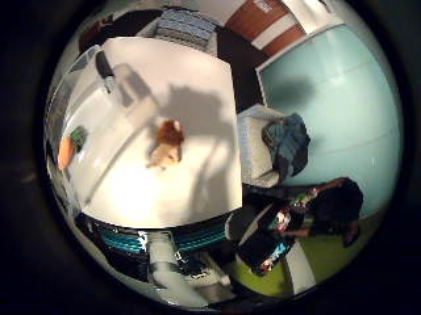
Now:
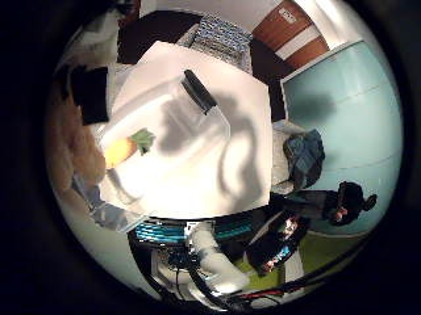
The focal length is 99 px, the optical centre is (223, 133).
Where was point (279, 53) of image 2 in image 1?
[255, 42]
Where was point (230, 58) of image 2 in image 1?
[194, 45]
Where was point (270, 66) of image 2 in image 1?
[245, 56]
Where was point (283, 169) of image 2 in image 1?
[264, 160]
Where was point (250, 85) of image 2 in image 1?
[205, 64]
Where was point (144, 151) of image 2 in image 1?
[78, 148]
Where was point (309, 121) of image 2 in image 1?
[289, 106]
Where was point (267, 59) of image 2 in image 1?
[242, 50]
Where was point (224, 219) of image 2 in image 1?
[185, 229]
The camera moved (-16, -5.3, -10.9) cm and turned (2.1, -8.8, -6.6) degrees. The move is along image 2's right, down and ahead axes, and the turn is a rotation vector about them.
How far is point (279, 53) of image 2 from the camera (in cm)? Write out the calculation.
In image 1: (255, 42)
Lens distortion: too large to triangulate
Depth by eye ≈ 320.8 cm
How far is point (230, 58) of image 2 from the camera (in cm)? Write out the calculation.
In image 1: (194, 45)
Lens distortion: too large to triangulate
Depth by eye ≈ 110.9 cm
